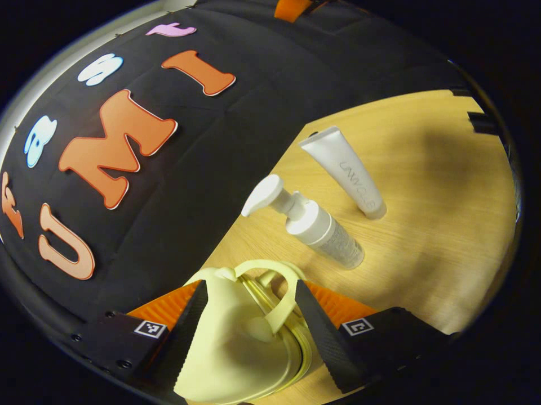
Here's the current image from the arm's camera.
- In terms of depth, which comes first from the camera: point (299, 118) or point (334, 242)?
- point (334, 242)
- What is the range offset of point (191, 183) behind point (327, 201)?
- 160 mm
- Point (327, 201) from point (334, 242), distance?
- 209 mm
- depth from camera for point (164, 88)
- 432 mm
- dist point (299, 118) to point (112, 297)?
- 1164 mm
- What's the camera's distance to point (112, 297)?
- 419 mm
